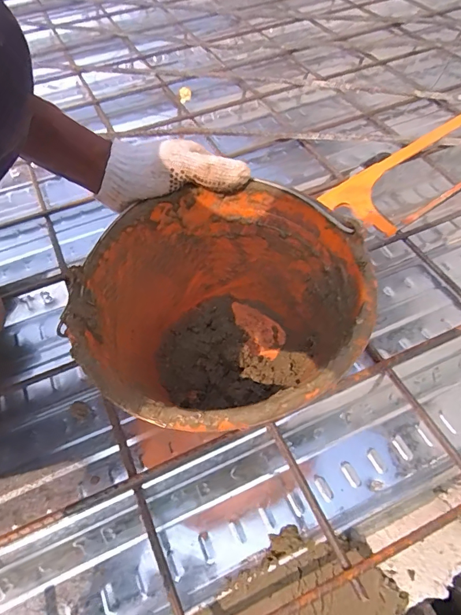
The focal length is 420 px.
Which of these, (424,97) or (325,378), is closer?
(325,378)

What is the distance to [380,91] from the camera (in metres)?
0.861

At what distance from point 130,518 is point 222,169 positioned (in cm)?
36.0

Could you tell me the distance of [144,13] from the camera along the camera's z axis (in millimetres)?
1195

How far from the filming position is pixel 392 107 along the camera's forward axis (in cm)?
80.6

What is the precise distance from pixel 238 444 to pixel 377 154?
0.511m

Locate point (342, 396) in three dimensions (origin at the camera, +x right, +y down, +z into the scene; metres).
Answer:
(0.126, 0.101, 0.485)

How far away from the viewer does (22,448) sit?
1.469 feet

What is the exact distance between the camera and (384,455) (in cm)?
48.4

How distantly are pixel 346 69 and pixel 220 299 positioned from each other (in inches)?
29.04

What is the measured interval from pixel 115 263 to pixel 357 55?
84.7 centimetres

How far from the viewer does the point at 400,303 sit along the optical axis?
1.810ft

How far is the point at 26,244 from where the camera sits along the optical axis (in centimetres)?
62.9

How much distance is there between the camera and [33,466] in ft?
1.423

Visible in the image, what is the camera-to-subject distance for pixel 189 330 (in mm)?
492

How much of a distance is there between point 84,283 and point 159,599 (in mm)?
311

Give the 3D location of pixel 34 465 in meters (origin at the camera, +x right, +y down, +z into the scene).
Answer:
(-0.205, 0.164, 0.435)

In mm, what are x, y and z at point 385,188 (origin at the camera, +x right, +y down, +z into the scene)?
(276, -214, 762)

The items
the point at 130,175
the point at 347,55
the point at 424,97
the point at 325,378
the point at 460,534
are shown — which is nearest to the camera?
the point at 325,378

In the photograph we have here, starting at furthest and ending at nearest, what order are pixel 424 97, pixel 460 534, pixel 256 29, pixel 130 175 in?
1. pixel 256 29
2. pixel 424 97
3. pixel 460 534
4. pixel 130 175

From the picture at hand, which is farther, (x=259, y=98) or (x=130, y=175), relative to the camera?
(x=259, y=98)

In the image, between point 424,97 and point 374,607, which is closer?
point 374,607

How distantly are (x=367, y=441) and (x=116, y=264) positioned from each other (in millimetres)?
343
